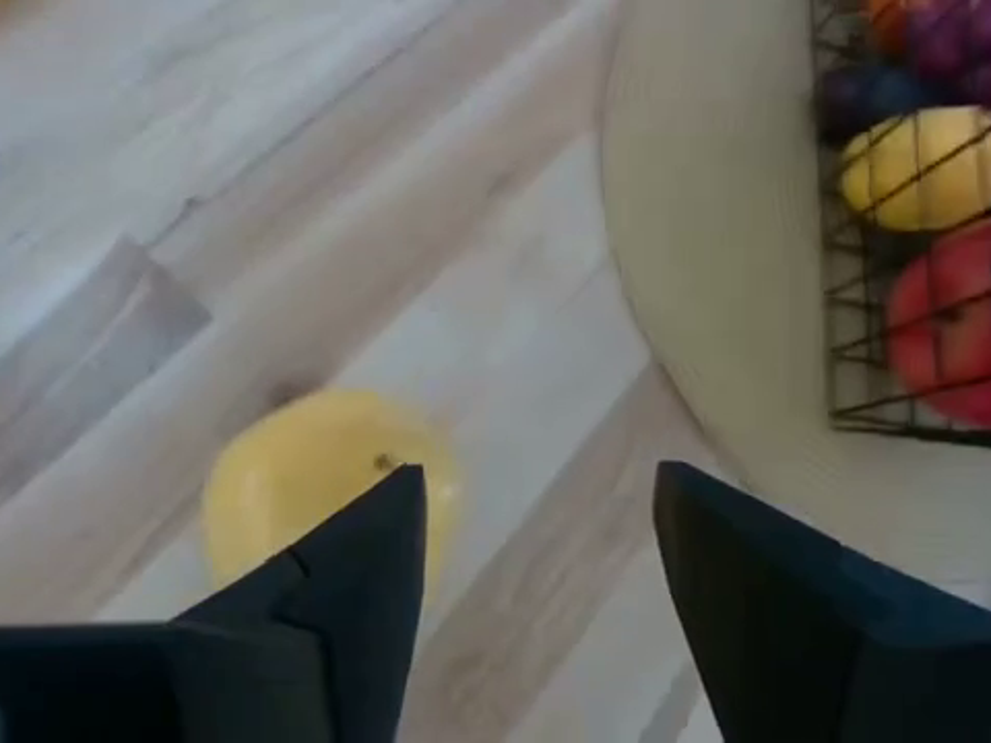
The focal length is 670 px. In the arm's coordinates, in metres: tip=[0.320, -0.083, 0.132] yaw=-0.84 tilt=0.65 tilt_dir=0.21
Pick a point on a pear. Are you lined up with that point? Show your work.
Pear: pixel (310, 486)
Where the gripper would land if lowered vertically: (369, 506)
Offset right in the picture ~ -0.026 m
Offset up in the picture ~ 0.005 m
Picture right, in the arm's axes = (cos(yaw), sin(yaw)) = (cos(-0.84), sin(-0.84)) = (0.667, -0.745)
Picture up, in the arm's axes = (-sin(yaw), cos(yaw)) = (0.745, 0.667)
Move = offset right * picture right + offset up * picture up = -0.026 * (0.667, -0.745) + 0.005 * (0.745, 0.667) = (-0.014, 0.023) m
Target = tip + move = (0.320, -0.083) + (-0.014, 0.023) = (0.306, -0.060) m
Length of the move = sqrt((-0.014)**2 + 0.023**2) = 0.027 m
Lined up (within 0.02 m)? 0.027 >= 0.02, so no
